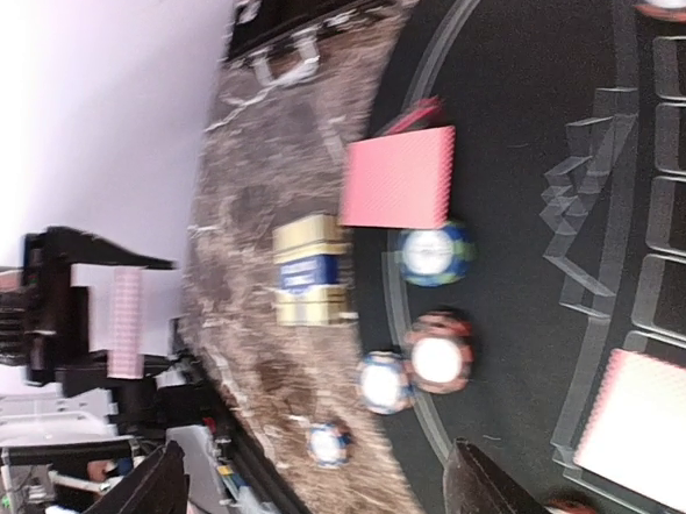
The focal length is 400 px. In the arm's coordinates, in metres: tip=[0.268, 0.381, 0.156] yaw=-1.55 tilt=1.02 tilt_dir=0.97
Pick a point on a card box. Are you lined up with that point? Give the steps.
Card box: at (312, 269)
Where the gripper would land if it went straight down: (537, 377)
Gap right in the image ≈ -0.177 m
Gap up in the image ≈ 0.067 m
Image right, in the arm's axes = (cos(yaw), sin(yaw)) = (cos(-1.55), sin(-1.55)) = (0.021, -1.000)
Image up, in the arm's axes = (-sin(yaw), cos(yaw)) = (1.000, 0.021)
Move = gap right · image right + gap up · image up = -0.177 · (0.021, -1.000) + 0.067 · (1.000, 0.021) = (0.063, 0.178) m
Goal = tip + move = (0.268, 0.381) + (0.063, 0.178) = (0.331, 0.559) m
Distance to move = √(0.063² + 0.178²) = 0.189 m
Lined up (within 0.02 m)? 0.189 ≥ 0.02, so no
